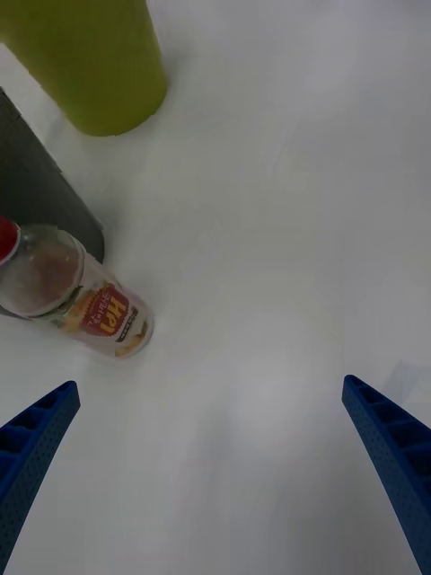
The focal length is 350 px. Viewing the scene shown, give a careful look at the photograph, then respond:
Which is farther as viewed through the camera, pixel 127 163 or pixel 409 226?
pixel 127 163

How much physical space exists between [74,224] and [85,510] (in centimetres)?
27.0

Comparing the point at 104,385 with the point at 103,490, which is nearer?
the point at 103,490

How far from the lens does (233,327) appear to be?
1.167ft

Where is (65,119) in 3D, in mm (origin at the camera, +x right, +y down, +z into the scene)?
(-225, -259, 533)

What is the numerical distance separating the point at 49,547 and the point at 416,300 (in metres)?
0.406

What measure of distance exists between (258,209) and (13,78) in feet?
1.715

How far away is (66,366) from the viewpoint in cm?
37.9

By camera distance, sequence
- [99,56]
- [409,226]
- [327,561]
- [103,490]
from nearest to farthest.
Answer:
1. [327,561]
2. [103,490]
3. [409,226]
4. [99,56]

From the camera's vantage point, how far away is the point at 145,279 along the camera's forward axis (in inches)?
15.68

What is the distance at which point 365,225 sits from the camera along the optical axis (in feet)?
1.199

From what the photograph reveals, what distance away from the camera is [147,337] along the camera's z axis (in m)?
0.365

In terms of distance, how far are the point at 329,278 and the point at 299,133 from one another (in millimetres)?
195

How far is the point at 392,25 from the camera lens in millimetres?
462

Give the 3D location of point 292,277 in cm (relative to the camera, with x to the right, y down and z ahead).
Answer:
(8.0, -1.2, 36.2)

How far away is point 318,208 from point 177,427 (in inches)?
10.57

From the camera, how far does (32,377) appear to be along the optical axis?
38.2cm

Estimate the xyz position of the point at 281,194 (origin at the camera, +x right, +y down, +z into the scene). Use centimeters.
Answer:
(7.7, -10.8, 40.1)

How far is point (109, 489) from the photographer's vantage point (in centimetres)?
32.5

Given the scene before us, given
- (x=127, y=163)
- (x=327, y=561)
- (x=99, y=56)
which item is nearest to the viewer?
(x=327, y=561)

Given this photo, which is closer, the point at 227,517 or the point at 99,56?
the point at 227,517

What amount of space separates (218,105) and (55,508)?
19.78 inches

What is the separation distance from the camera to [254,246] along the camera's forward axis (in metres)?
0.384
